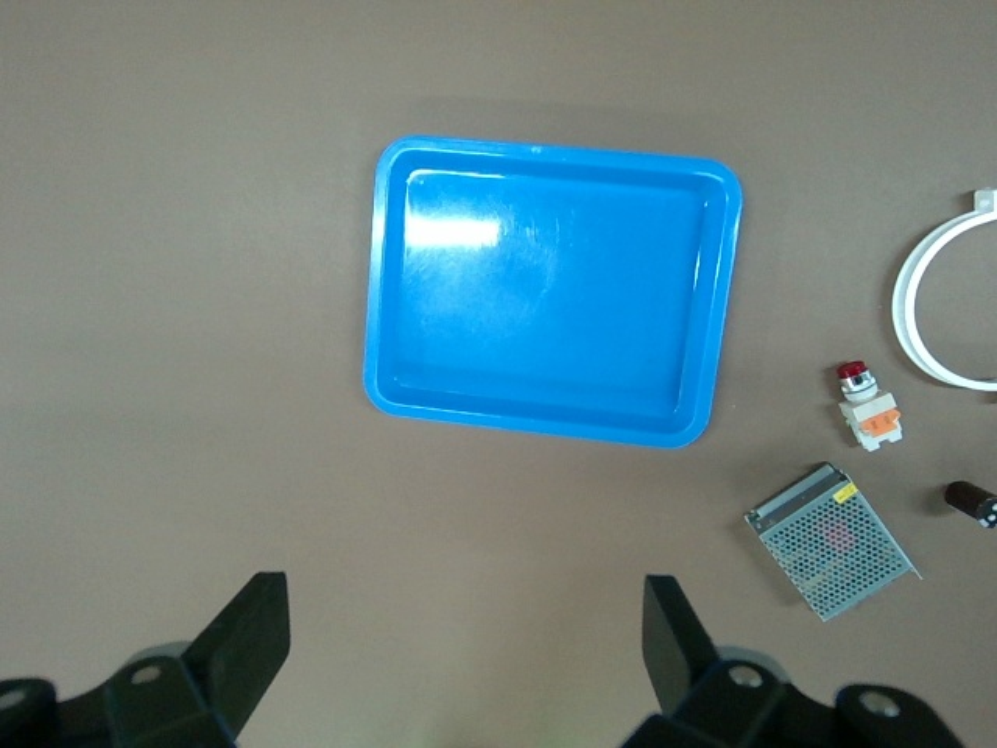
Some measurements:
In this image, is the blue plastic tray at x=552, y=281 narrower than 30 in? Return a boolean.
true
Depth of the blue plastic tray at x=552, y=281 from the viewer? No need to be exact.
59 cm
